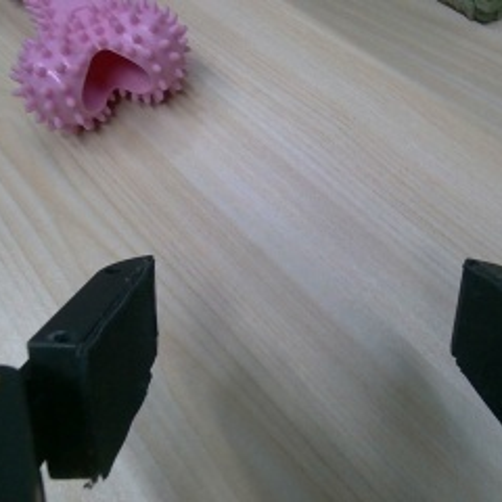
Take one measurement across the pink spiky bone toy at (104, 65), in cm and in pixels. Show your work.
Real size ≈ 5.4 cm
Edge pixels: (15, 65), (185, 65)
Apparent size = 185 - 15 = 170 px
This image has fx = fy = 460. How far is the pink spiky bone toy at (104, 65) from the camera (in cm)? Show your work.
Distance from the camera = focal length · real size / apparent size = 460 · 5.4 / 170 = 14.6 cm
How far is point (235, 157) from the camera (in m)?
0.155
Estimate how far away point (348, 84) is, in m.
0.165
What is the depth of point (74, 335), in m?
0.065
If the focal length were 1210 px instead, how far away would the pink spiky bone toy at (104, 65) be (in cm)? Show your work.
Distance from the camera = focal length · real size / apparent size = 1210 · 5.4 / 170 = 38.4 cm
